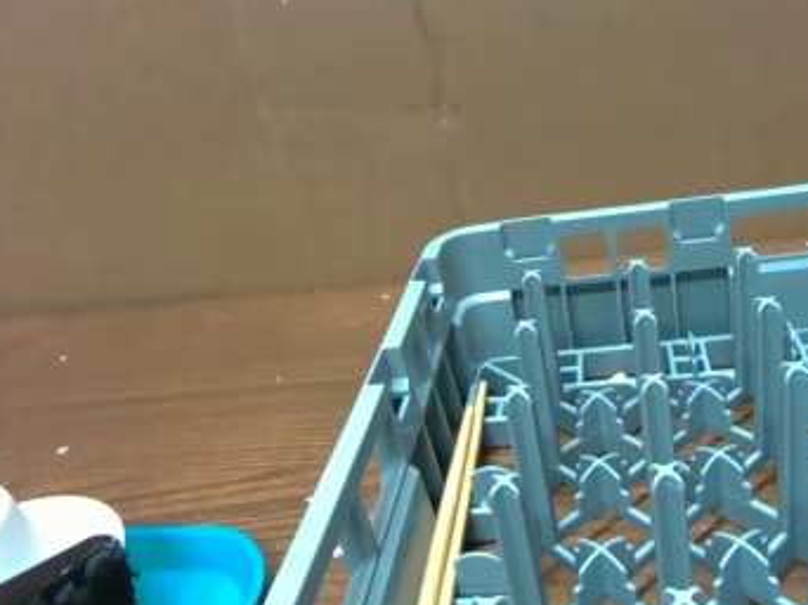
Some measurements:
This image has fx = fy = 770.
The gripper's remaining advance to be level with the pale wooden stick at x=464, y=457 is 23.1 cm.
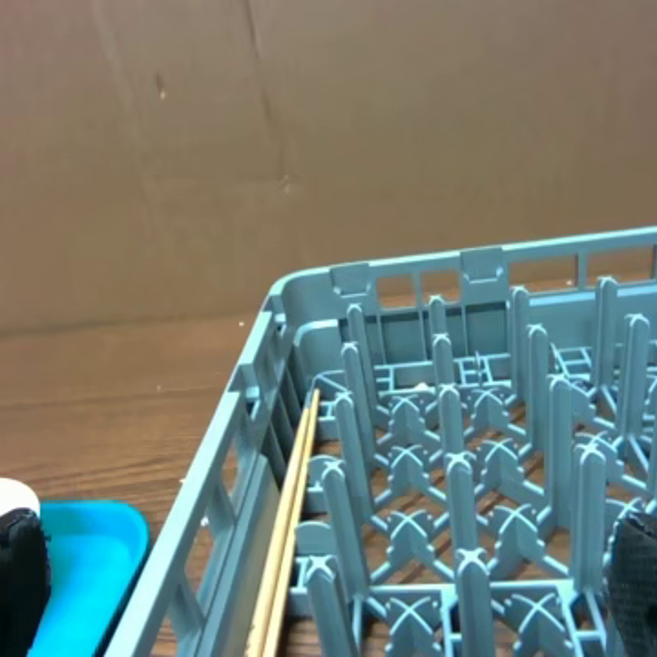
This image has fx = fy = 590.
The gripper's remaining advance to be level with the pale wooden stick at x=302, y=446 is 23.3 cm.
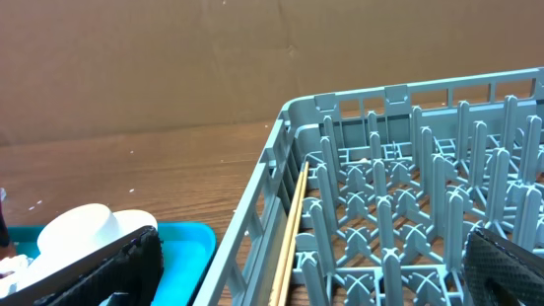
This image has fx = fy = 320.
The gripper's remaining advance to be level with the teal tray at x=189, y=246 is 20.4 cm.
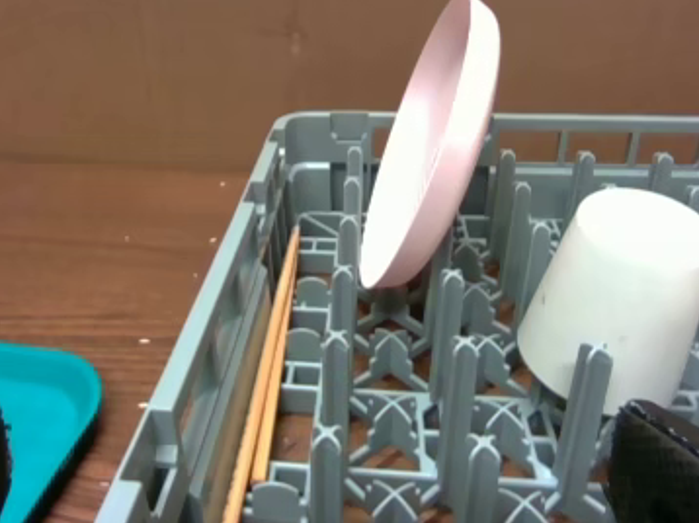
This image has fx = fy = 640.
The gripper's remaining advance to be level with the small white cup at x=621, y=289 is 15.1 cm.
